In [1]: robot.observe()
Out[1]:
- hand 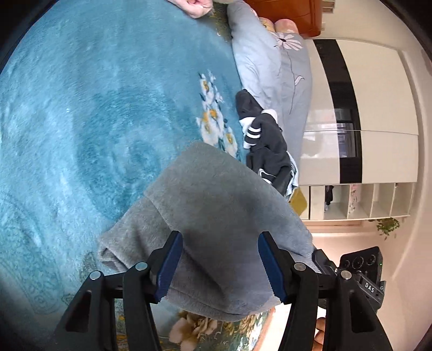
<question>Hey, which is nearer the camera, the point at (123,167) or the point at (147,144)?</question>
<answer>the point at (123,167)</answer>
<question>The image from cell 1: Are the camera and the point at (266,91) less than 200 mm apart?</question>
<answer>no</answer>
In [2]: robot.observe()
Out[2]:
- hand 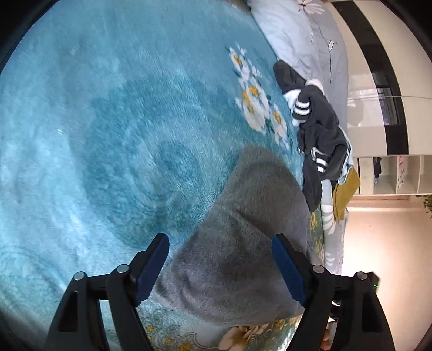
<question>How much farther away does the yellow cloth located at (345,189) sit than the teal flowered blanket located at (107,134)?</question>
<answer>~378 mm</answer>
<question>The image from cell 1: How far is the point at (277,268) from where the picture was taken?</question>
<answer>~77 mm</answer>
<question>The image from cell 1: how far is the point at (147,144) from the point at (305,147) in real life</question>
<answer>~1554 mm</answer>
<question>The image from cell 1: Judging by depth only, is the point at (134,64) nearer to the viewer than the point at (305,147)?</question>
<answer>yes</answer>
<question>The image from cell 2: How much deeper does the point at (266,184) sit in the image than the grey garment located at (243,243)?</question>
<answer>~37 mm</answer>
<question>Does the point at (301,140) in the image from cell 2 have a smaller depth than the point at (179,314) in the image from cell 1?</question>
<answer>no</answer>
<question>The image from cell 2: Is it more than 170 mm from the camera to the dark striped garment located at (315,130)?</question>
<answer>yes</answer>
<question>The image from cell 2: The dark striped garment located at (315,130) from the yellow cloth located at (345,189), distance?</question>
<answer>~309 mm</answer>
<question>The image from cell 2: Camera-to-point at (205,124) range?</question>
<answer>~166 mm</answer>
